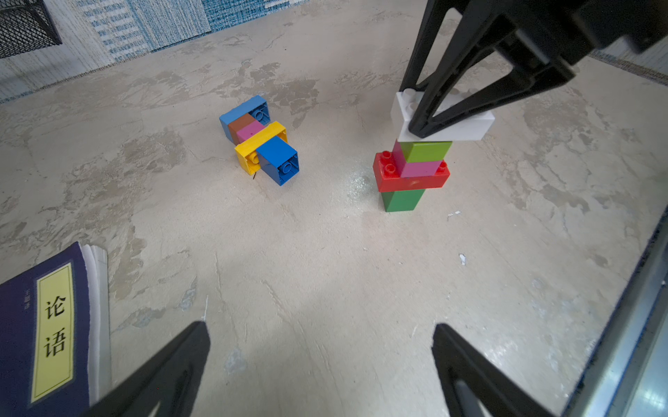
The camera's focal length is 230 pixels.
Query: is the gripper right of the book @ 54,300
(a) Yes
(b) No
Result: (a) Yes
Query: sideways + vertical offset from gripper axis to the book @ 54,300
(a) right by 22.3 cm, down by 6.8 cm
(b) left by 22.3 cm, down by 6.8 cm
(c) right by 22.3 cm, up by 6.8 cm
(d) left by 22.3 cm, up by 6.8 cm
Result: (b) left by 22.3 cm, down by 6.8 cm
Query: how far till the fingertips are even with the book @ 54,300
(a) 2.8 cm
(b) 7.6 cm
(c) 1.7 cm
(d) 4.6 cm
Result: (b) 7.6 cm
